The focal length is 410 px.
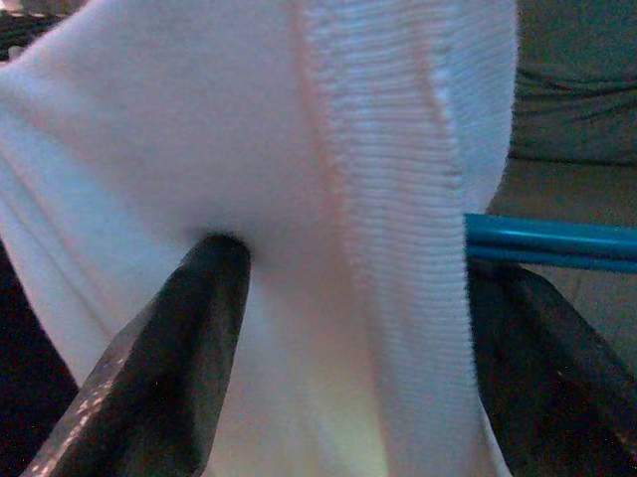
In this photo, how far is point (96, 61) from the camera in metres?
0.077

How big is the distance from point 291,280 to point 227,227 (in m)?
0.019

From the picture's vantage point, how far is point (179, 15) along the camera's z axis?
65mm

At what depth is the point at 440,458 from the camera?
0.081m

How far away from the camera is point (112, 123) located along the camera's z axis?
8.6 cm

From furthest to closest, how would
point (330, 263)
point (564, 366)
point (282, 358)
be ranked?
point (282, 358)
point (330, 263)
point (564, 366)

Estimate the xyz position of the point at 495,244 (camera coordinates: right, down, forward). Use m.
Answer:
(0.032, 0.001, 0.073)

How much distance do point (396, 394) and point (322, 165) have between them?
4.9cm

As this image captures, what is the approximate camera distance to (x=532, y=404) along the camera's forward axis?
6.6 cm

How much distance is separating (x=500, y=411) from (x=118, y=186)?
0.095 m

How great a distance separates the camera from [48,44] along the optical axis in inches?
3.16

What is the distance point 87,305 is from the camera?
0.119 meters

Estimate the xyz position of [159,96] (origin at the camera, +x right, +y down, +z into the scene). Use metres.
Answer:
(-0.031, -0.028, 0.077)

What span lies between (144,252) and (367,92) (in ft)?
0.236

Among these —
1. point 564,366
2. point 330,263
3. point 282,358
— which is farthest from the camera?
point 282,358

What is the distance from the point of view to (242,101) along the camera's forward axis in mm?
71

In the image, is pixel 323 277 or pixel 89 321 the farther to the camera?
pixel 89 321

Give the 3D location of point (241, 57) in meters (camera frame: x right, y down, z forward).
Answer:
(-0.013, -0.030, 0.066)

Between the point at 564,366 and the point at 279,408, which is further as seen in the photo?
the point at 279,408

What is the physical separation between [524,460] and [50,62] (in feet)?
0.385

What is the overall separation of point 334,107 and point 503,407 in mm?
59

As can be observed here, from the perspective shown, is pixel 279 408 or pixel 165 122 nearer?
pixel 165 122

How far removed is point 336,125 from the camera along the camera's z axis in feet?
0.203
